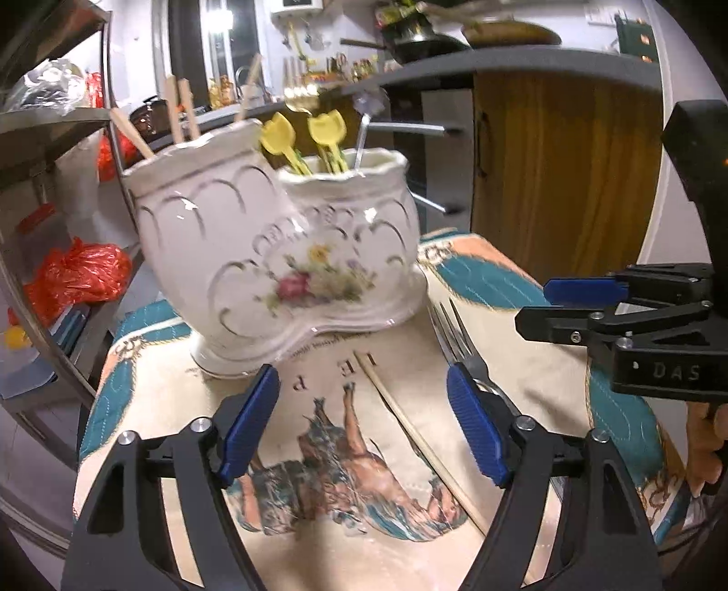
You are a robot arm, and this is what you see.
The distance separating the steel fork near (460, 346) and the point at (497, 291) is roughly 0.07m.
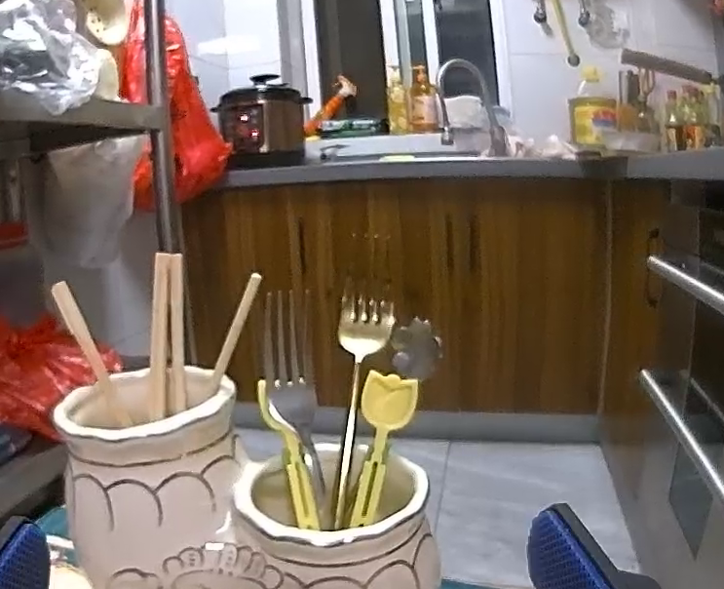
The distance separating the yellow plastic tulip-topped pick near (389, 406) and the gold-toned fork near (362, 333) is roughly 0.04m.
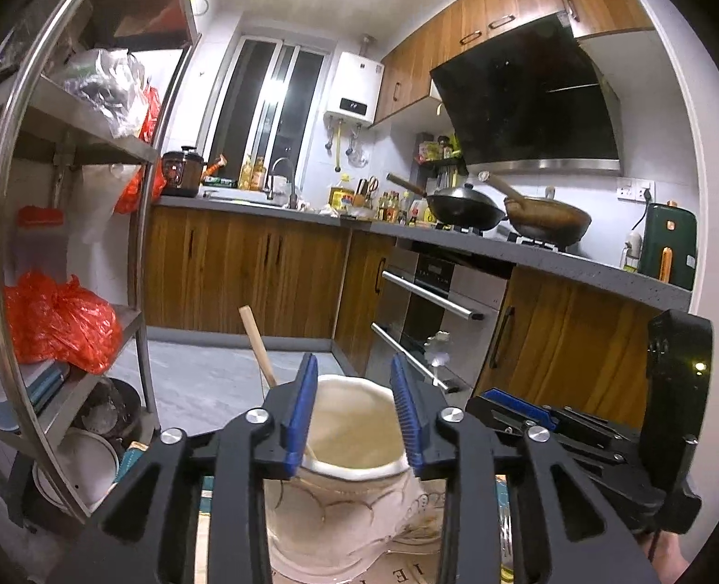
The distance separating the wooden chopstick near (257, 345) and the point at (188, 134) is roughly 1.95m.
